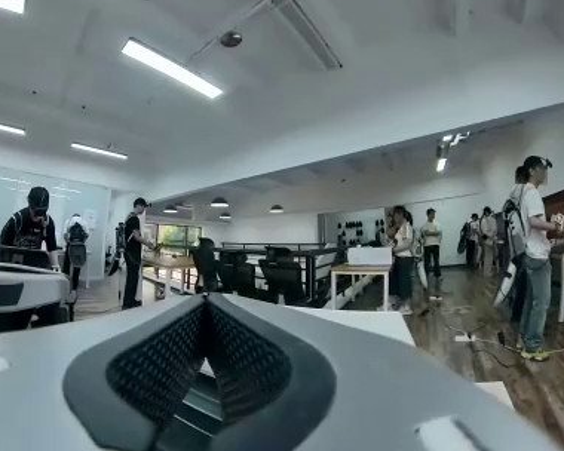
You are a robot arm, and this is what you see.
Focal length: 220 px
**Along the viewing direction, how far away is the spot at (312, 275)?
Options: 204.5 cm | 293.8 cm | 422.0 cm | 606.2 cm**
293.8 cm

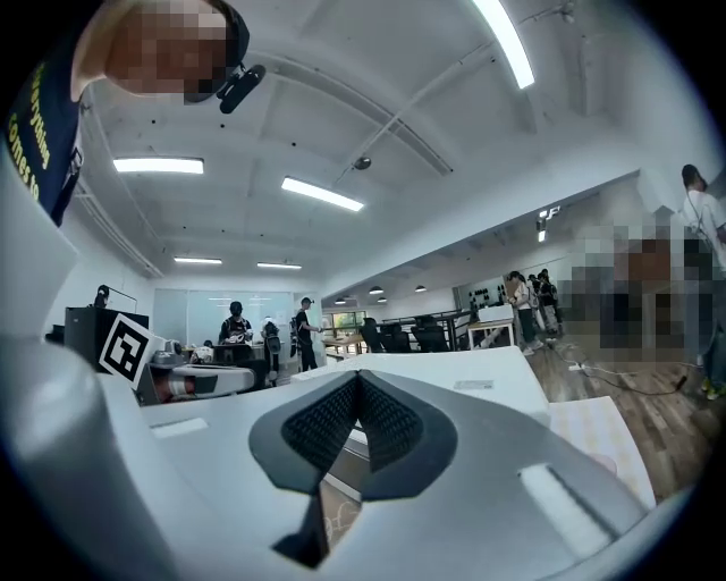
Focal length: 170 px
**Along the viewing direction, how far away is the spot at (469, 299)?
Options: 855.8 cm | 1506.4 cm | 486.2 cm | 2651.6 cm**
486.2 cm

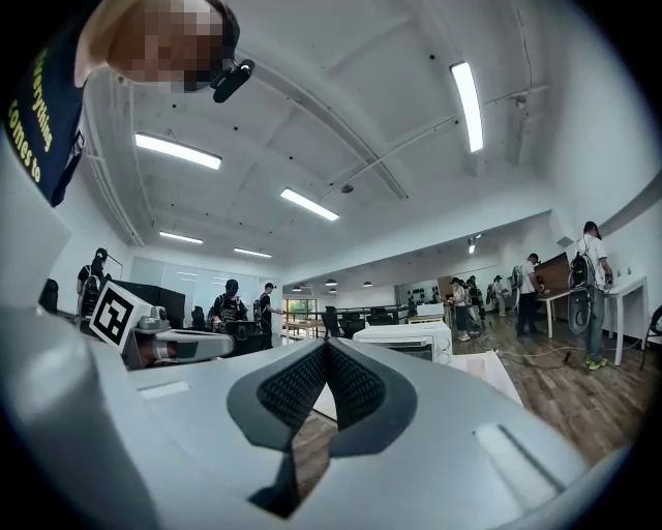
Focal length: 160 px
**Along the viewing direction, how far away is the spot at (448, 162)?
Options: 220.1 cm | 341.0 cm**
220.1 cm

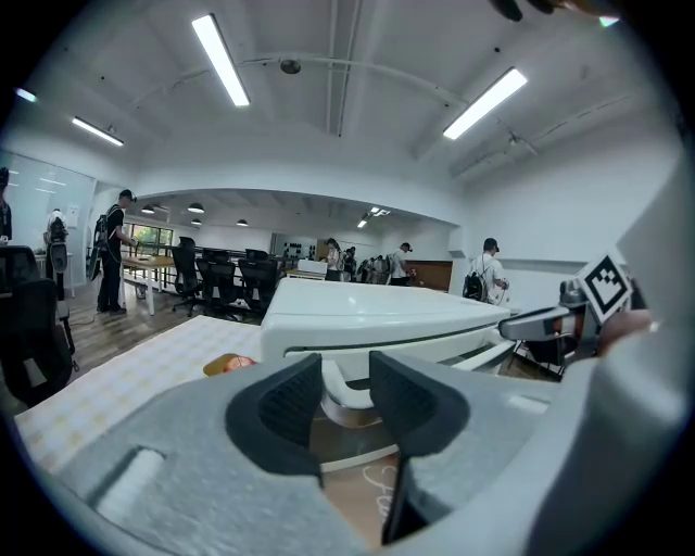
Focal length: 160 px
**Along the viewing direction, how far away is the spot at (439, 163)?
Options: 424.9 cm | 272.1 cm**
272.1 cm

